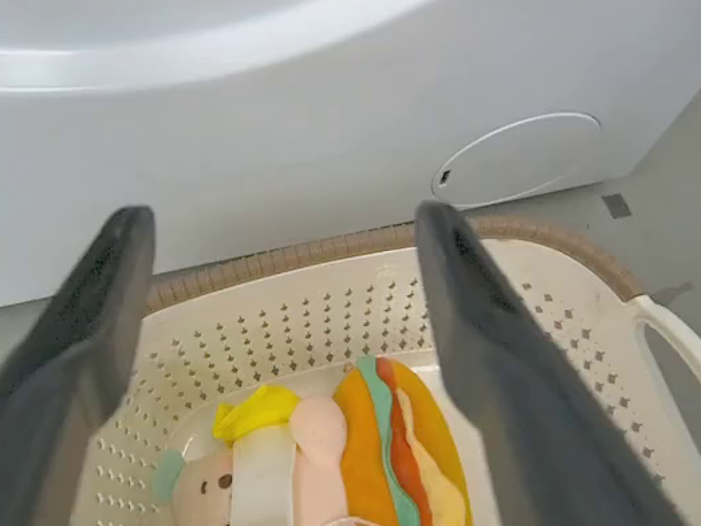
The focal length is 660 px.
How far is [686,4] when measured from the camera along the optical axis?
1.061 feet

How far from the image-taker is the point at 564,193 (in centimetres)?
53.3

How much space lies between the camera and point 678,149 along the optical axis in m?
0.553

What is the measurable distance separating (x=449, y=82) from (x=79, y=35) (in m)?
0.181

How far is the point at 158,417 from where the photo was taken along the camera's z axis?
40.0cm

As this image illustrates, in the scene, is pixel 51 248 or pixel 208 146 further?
pixel 51 248

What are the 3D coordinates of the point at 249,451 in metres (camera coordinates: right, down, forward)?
(-0.057, 0.105, 0.375)

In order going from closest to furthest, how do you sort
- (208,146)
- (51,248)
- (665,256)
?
(208,146), (51,248), (665,256)

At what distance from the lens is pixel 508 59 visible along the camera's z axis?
1.071 ft

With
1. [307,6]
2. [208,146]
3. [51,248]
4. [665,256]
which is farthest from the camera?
[665,256]

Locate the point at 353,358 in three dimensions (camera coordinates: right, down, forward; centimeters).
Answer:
(0.0, 6.3, 44.3)

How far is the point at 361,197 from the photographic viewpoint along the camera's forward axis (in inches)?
16.71

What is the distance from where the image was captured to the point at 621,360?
0.352 metres

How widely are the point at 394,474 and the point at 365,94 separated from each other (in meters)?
0.199

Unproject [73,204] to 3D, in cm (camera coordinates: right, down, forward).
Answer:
(-15.4, -3.1, 34.8)

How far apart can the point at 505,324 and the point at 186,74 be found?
0.781 ft

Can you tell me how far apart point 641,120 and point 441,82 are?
0.554 feet

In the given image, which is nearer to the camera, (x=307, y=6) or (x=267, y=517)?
(x=307, y=6)

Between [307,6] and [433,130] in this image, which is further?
[433,130]

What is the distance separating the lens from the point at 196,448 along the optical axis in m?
0.416

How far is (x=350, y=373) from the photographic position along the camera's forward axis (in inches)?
15.98

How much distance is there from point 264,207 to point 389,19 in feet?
0.533

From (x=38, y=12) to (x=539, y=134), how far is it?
293mm
